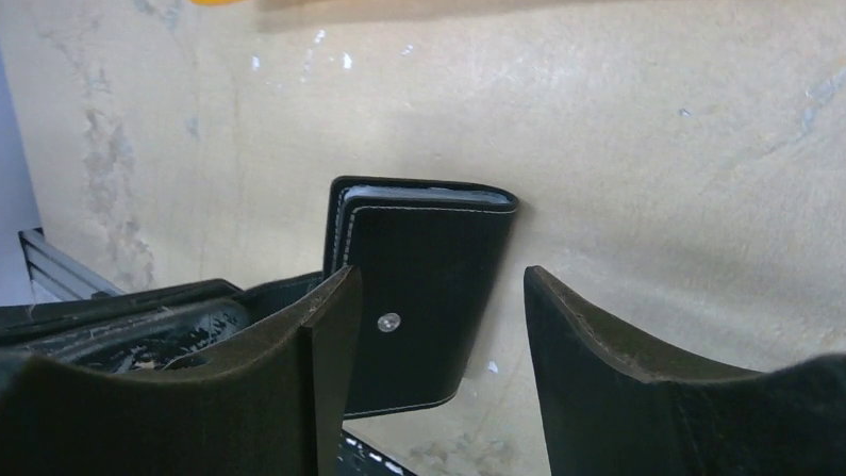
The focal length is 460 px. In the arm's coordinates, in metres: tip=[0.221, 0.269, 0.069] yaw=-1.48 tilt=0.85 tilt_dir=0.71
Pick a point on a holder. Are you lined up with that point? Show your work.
Holder: pixel (429, 253)
Spot straight below the gripper: (509, 241)
Gap right in the picture ≈ -0.022 m
Gap up in the picture ≈ -0.003 m
Picture right, in the arm's axes = (cos(yaw), sin(yaw)) = (cos(-1.48), sin(-1.48)) = (0.091, -0.996)
Picture up, in the arm's axes = (-sin(yaw), cos(yaw)) = (0.996, 0.091)
Move = gap right × picture right + gap up × picture up = -0.022 × (0.091, -0.996) + (-0.003) × (0.996, 0.091) = (-0.005, 0.022) m
New position = tip + move = (0.221, 0.269) + (-0.005, 0.022) = (0.216, 0.291) m
Distance to move = √((-0.005)² + 0.022²) = 0.023 m
Lined up (within 0.02 m)? 0.023 ≥ 0.02, so no
